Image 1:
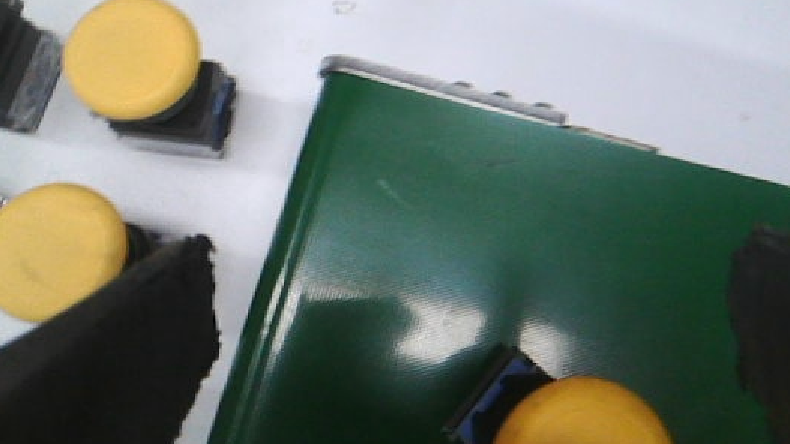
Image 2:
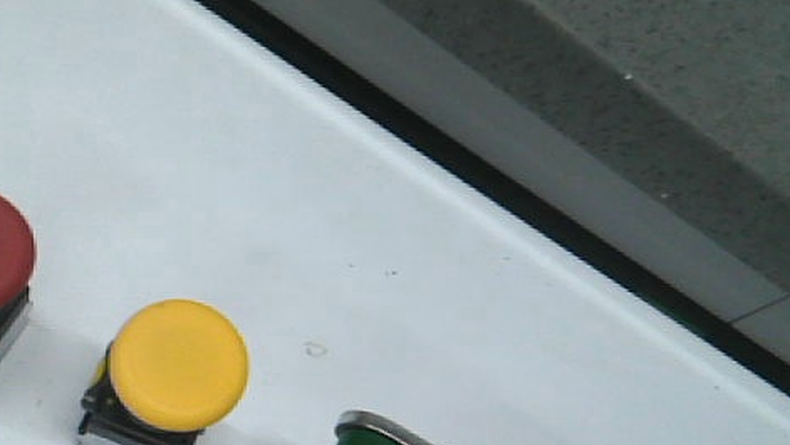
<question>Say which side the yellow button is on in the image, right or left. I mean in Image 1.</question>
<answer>Left.</answer>
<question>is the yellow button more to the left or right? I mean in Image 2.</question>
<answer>Left.</answer>
